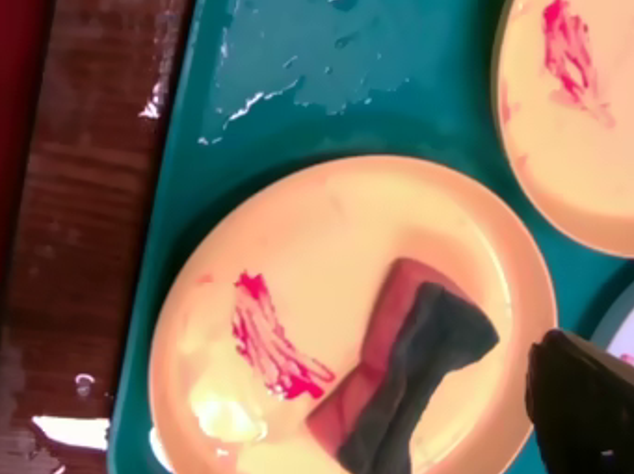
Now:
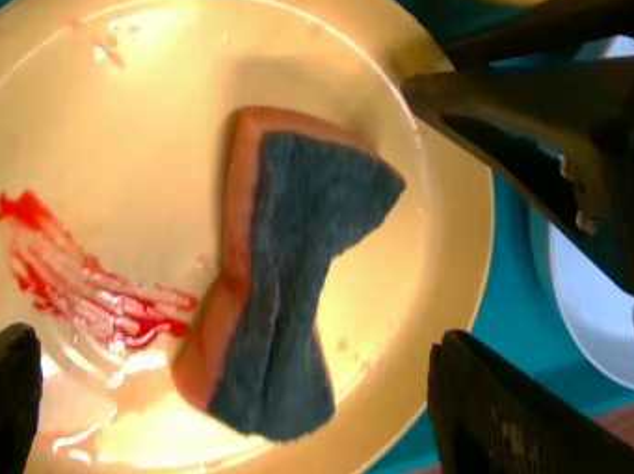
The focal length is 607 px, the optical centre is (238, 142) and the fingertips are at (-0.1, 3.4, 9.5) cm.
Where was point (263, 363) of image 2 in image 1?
[382, 432]
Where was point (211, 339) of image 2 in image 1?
[347, 405]
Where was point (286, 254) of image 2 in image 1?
[418, 362]
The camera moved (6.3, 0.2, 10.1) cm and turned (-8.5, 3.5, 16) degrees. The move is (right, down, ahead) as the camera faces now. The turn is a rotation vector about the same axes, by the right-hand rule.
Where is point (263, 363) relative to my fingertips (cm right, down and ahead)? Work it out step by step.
Same point in image 1: (382, 432)
Lens distortion: small
Without the rotation = (382, 432) rotated by (8.5, -3.5, -16) degrees = (395, 284)
Disparity in x = 395 - 263 = 132 px
Pixels from centre = 395 - 238 = 157 px
Depth = (focal length * move right - pixels from centre * move ahead) / disparity = (607 * 6.3 - 157 * 10.1) / 132 = (3824.1 - 1585.7) / 132 = 2238.4 / 132 = 17.0 cm
Right of the camera = (x - centre x) * depth / focal length = (263 - 238) * 17.0 / 607 = 0.7 cm
Down from the camera = (y - centre y) * depth / focal length = (363 - 142) * 17.0 / 607 = 6.2 cm
From the fingertips = (right, down, depth) - fingertips = (0.7, 6.2, 17.0) - (-0.1, 3.4, 9.5) = (0.8, 2.8, 7.5) cm
Between the fingers? no
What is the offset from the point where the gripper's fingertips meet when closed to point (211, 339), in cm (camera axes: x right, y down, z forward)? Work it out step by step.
Same point in image 1: (347, 405)
Lens distortion: small
Without the rotation = (347, 405) rotated by (8.5, -3.5, -16) degrees = (357, 270)
Disparity in x = 357 - 211 = 146 px
Pixels from centre = 357 - 238 = 119 px
Depth = (focal length * move right - pixels from centre * move ahead) / disparity = (607 * 6.3 - 119 * 10.1) / 146 = (3824.1 - 1201.9) / 146 = 2622.2 / 146 = 18.0 cm
Right of the camera = (x - centre x) * depth / focal length = (211 - 238) * 18.0 / 607 = -0.8 cm
Down from the camera = (y - centre y) * depth / focal length = (339 - 142) * 18.0 / 607 = 5.8 cm
From the fingertips = (right, down, depth) - fingertips = (-0.8, 5.8, 18.0) - (-0.1, 3.4, 9.5) = (-0.7, 2.4, 8.5) cm
Between the fingers? no
